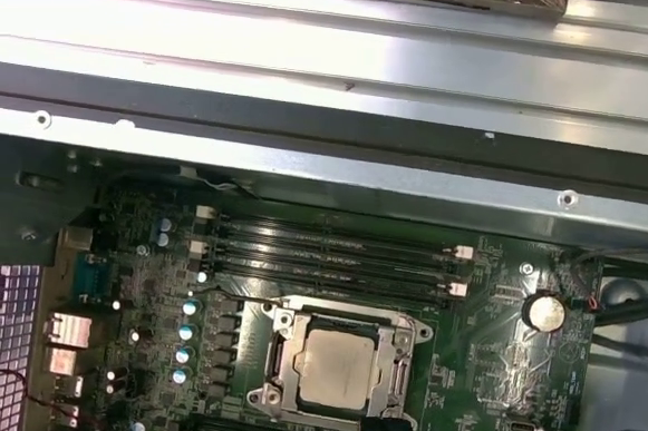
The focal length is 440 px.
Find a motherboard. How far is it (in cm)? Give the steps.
Location: (259, 323)
Opposite edges: (52, 348), (578, 403)
Apparent size = √((578 − 52)² + (403 − 348)²) = 529 px
True size ≈ 30.2 cm
Distance from the camera = focal length × true size ÷ apparent size = 440 × 30.2 ÷ 529 = 25.1 cm
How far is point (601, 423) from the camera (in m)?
0.271
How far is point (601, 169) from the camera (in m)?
0.109
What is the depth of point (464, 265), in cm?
24.4
